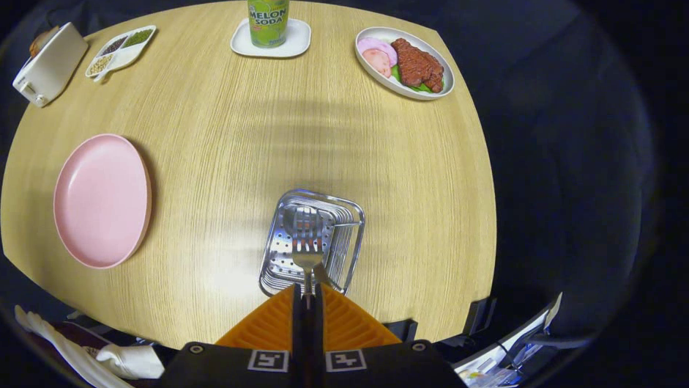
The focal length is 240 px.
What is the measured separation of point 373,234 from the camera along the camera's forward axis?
29.9 cm

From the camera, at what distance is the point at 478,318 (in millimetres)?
299

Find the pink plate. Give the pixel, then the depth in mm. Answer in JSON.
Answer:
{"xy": [102, 199], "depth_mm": 202}

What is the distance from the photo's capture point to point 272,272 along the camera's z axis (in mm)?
243

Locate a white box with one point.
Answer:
(50, 64)

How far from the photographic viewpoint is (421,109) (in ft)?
1.199

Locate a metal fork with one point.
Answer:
(307,238)

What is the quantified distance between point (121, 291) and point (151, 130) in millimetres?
271

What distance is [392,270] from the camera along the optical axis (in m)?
0.296

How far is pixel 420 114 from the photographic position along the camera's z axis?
1.191 feet

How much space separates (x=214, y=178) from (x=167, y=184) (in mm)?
67

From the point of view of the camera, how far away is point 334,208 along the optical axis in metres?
0.284

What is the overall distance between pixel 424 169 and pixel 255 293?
0.298 meters

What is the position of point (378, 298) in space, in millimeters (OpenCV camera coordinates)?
(49, 155, 283)

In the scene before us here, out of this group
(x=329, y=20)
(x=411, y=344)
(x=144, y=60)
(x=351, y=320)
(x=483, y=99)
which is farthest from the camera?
(x=483, y=99)

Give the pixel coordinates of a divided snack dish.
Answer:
(121, 50)

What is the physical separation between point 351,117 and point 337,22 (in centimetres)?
28.3

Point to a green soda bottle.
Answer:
[269, 5]

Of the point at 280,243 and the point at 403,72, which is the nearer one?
the point at 280,243

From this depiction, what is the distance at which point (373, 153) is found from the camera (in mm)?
324

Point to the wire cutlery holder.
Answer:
(348, 210)

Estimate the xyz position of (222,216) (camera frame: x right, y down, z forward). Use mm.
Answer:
(-144, 32, 257)

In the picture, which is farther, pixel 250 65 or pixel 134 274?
pixel 250 65
